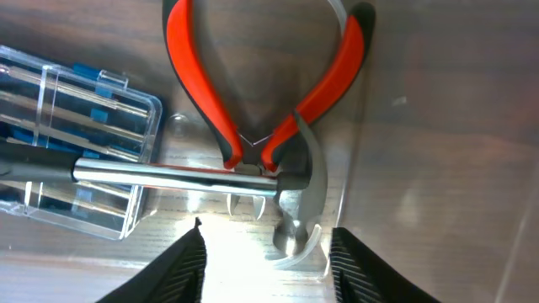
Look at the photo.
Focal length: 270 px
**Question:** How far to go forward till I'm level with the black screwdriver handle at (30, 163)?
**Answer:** 2.6 centimetres

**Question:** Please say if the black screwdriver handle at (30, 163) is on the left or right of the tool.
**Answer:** left

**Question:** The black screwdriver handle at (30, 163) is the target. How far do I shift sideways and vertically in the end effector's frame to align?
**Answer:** left 9.7 centimetres and up 2.0 centimetres

